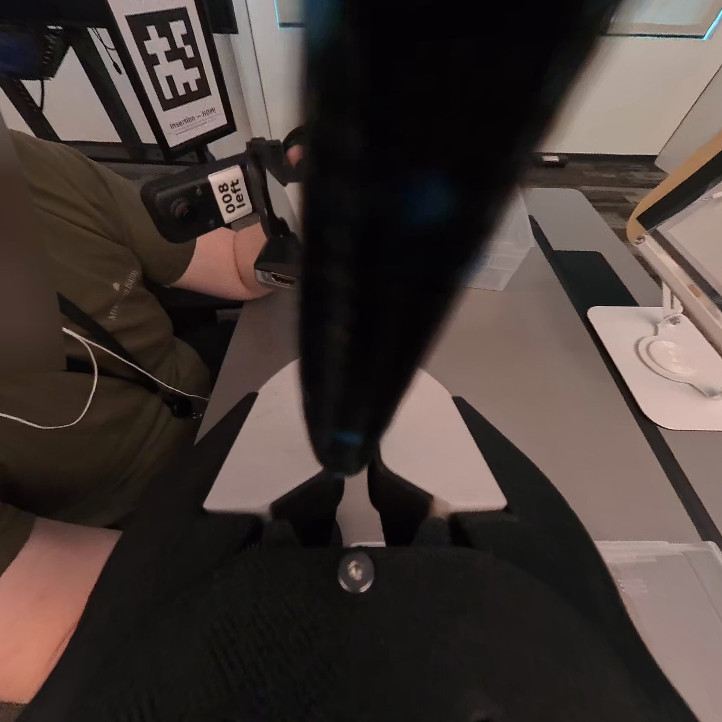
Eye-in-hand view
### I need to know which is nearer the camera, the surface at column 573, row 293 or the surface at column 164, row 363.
surface at column 164, row 363

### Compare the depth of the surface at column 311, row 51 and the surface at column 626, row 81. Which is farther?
surface at column 626, row 81

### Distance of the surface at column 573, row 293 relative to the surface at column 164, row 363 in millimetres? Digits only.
690

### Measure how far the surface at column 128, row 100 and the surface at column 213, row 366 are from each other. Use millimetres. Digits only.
2750

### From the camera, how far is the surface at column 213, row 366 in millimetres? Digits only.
598

